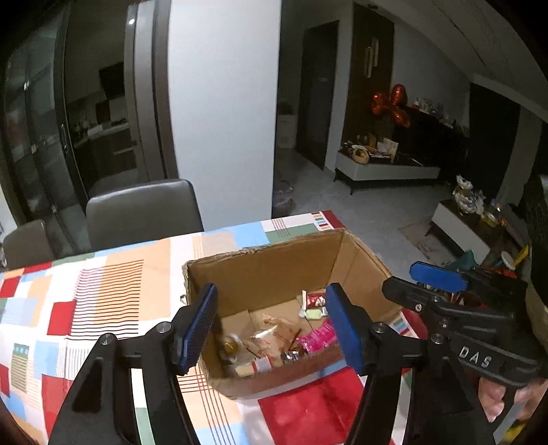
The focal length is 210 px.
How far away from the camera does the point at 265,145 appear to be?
121.7 centimetres

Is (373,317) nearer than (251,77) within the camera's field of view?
Yes

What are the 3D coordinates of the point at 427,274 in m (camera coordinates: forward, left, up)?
(0.150, -0.141, -0.038)

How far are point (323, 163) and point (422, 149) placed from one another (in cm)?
167.9

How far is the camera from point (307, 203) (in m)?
2.047

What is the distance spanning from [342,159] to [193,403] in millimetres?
2456

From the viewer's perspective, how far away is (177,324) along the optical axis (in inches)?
3.11

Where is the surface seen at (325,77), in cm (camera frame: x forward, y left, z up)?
(210.1, -69.6, 199.5)

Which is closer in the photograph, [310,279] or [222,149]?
[310,279]

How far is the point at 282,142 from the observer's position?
328.3 centimetres

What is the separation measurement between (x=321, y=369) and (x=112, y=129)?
3.405 metres

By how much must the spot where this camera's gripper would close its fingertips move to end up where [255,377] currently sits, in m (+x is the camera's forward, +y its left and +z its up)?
(0.017, 0.013, -0.087)

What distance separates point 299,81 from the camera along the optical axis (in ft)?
8.823

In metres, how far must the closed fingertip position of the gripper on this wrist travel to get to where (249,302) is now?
0.218

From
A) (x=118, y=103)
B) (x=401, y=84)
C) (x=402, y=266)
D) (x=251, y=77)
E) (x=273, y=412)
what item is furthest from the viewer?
(x=118, y=103)

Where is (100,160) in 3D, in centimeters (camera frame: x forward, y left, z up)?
(226.4, 260.0, 109.5)

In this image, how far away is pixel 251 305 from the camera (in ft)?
1.103

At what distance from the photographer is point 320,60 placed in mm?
2052

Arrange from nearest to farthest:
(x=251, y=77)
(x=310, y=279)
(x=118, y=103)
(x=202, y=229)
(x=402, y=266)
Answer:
(x=310, y=279) < (x=202, y=229) < (x=251, y=77) < (x=402, y=266) < (x=118, y=103)

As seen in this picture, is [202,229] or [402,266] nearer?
[202,229]

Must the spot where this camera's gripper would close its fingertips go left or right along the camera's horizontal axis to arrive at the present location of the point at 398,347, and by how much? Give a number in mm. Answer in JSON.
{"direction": "right", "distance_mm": 50}

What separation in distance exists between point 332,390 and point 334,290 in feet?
0.842

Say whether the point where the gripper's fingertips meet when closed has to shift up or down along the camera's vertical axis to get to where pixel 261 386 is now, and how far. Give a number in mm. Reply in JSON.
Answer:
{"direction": "down", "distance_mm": 142}

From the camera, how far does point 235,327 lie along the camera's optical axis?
0.318 metres

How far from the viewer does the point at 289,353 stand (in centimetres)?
26.6

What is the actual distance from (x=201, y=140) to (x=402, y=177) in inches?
97.99

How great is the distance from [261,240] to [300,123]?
3112 millimetres
